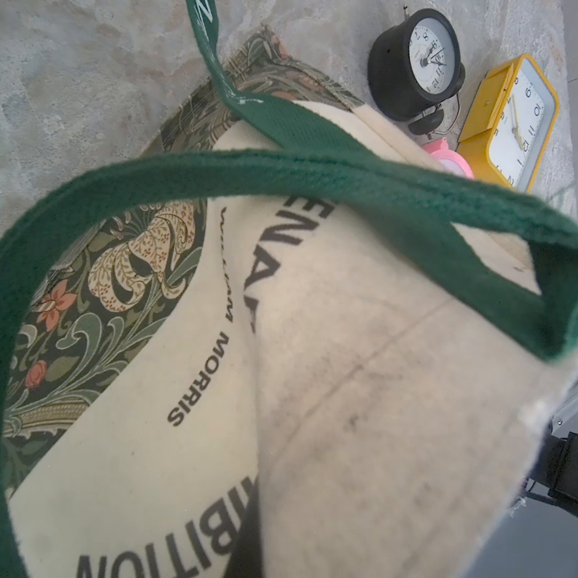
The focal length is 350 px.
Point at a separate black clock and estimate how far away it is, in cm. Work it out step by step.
Position in the image: (414, 60)
Edge pixels: (374, 43), (457, 90)
Size in the image = sqrt((457 - 374)**2 + (90 - 43)**2) = 95 px
Real size ~ 10.0 cm
Depth = focal length * real size / size in the image = 350 * 10.0 / 95 = 36.8 cm
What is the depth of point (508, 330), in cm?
6.5
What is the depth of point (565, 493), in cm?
38.4
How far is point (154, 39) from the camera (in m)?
0.275
